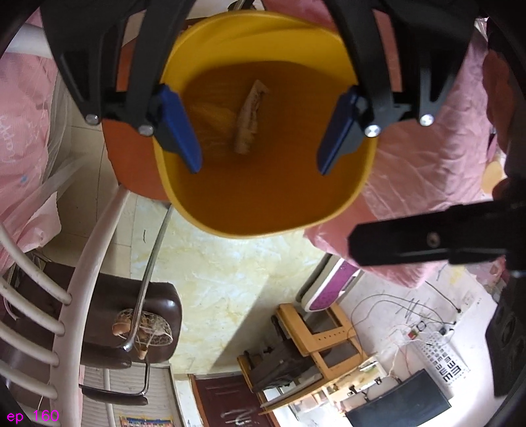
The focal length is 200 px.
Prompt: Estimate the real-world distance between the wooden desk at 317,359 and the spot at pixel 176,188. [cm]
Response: About 146.2 cm.

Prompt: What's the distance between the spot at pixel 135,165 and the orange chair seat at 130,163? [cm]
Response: About 0.9 cm.

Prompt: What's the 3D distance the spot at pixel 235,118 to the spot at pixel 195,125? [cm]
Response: About 6.5 cm.

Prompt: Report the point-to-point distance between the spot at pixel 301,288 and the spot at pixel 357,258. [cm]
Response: About 148.7 cm.

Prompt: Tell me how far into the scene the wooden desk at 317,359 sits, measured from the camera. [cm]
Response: About 111.8 cm.

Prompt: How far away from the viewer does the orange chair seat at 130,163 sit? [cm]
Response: About 29.7 cm.

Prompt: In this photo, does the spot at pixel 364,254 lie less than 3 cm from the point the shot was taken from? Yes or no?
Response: No.

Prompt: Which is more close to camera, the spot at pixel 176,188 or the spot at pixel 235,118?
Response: The spot at pixel 176,188.

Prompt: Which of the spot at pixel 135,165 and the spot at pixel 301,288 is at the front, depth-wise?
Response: The spot at pixel 135,165.

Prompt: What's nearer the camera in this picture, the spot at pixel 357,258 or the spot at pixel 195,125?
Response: The spot at pixel 357,258.

